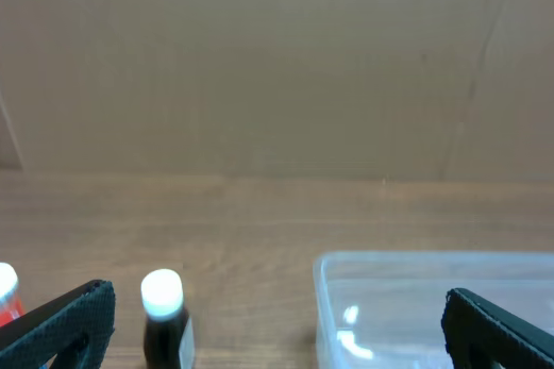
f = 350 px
1. Estimate the sideways and vertical offset of the bottle at pixel (168, 332) from the gripper's line of sight. Use cm. Leave out the unit. Positive means right and down.
(-8.4, +15.2)
2. Q: lateral offset of the white cap at pixel (162, 283) from the end effector's fingertips. Use cm. Leave out the unit. Positive means right.
-8.9
3. What lateral offset do the fingertips have to make up to be aligned with the container at pixel (381, 288) (cm)? Leave out the unit. Positive means right.
+10.1
